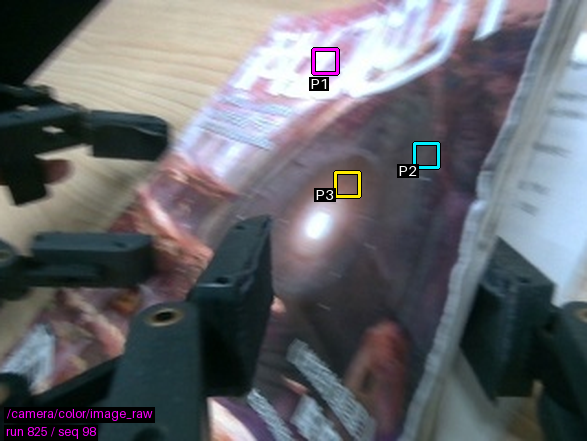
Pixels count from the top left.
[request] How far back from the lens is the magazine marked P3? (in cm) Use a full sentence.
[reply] The camera is separated from the magazine marked P3 by 13.1 centimetres.
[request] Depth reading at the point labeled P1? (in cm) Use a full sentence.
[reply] The z-distance from the camera to the point labeled P1 is 17.6 centimetres.
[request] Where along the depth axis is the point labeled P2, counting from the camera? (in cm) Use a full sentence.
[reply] The picture puts the point labeled P2 at a depth of 11.3 centimetres.
